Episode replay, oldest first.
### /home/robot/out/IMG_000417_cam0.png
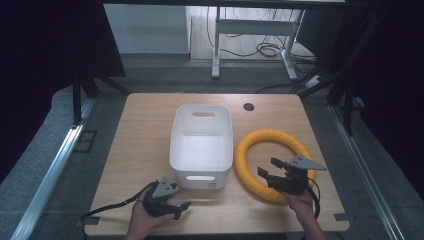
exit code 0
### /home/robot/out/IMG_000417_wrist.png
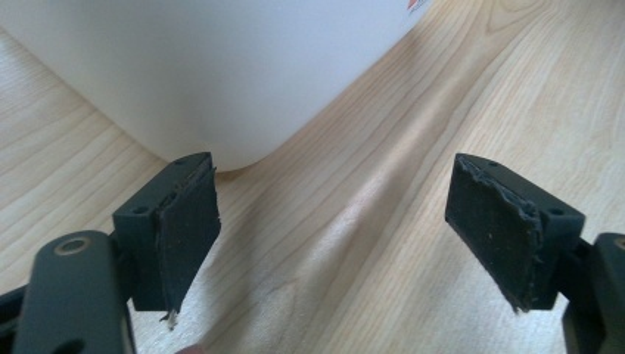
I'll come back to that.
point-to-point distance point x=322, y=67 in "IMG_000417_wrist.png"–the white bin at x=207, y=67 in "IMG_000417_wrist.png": 45mm.
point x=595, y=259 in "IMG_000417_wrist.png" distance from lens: 62mm.
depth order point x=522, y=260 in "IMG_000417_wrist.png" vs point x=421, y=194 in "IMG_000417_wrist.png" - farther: Point x=421, y=194 in "IMG_000417_wrist.png".
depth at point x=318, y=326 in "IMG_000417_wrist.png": 107mm.
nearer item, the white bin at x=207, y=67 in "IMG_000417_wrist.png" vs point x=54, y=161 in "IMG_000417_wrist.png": The white bin at x=207, y=67 in "IMG_000417_wrist.png".
